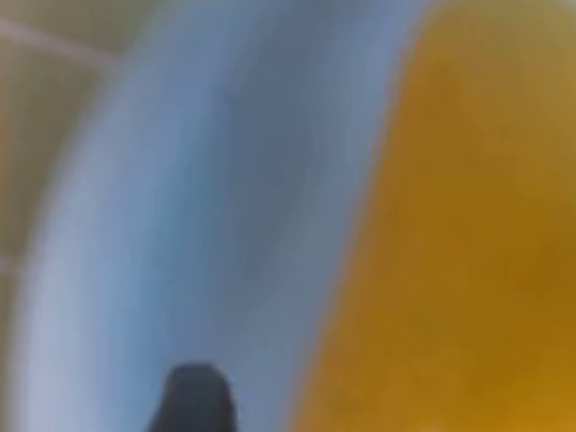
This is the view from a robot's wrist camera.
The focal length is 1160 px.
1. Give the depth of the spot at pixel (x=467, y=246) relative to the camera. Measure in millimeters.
163
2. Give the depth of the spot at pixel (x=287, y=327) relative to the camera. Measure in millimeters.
210
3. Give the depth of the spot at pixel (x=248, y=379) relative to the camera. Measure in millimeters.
210
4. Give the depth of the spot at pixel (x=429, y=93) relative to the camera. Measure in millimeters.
174
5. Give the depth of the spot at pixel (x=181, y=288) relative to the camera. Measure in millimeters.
210
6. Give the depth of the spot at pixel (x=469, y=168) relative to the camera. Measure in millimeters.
166
